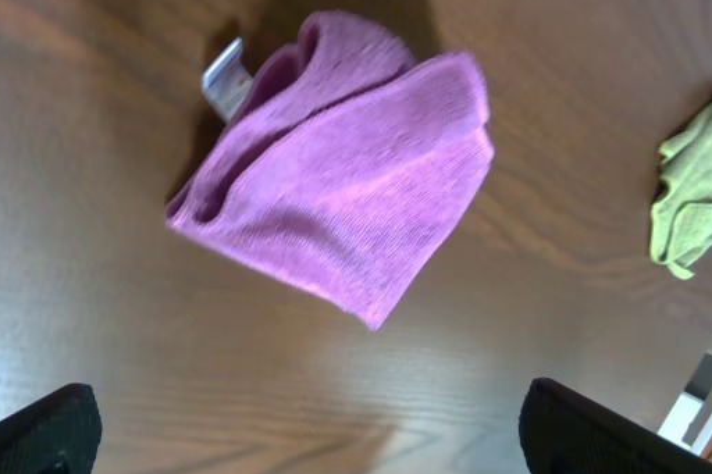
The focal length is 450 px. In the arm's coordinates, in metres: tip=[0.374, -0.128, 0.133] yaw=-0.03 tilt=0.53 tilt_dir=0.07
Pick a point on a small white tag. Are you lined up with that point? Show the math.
Small white tag: pixel (228, 81)
Spot straight below the gripper: (142, 209)
Error right in the picture ~ 0.045 m
Error up in the picture ~ 0.055 m
Picture right, in the arm's axes = (cos(yaw), sin(yaw)) = (cos(-0.03), sin(-0.03)) = (1.000, -0.030)
Picture up, in the arm's axes = (-sin(yaw), cos(yaw)) = (0.030, 1.000)
Move = error right * picture right + error up * picture up = 0.045 * (1.000, -0.030) + 0.055 * (0.030, 1.000) = (0.047, 0.054) m
Target = tip + move = (0.374, -0.128) + (0.047, 0.054) = (0.421, -0.074) m
Length of the move = sqrt(0.047**2 + 0.054**2) = 0.072 m
Lined up (within 0.02 m)? 0.072 >= 0.02, so no
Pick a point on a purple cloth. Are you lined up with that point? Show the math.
Purple cloth: pixel (327, 195)
Spot straight below the gripper: (142, 209)
Error right in the picture ~ 0.082 m
Error up in the picture ~ 0.002 m
Picture right, in the arm's axes = (cos(yaw), sin(yaw)) = (cos(-0.03), sin(-0.03)) = (1.000, -0.030)
Picture up, in the arm's axes = (-sin(yaw), cos(yaw)) = (0.030, 1.000)
Move = error right * picture right + error up * picture up = 0.082 * (1.000, -0.030) + 0.002 * (0.030, 1.000) = (0.082, 0.000) m
Target = tip + move = (0.374, -0.128) + (0.082, 0.000) = (0.456, -0.128) m
Length of the move = sqrt(0.082**2 + 0.000**2) = 0.082 m
Lined up (within 0.02 m)? 0.082 >= 0.02, so no
